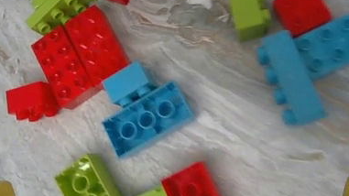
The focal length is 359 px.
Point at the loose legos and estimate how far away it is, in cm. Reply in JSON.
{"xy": [147, 115], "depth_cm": 26.9}
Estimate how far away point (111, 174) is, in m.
0.281
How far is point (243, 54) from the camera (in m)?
0.281
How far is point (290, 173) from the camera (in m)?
0.252
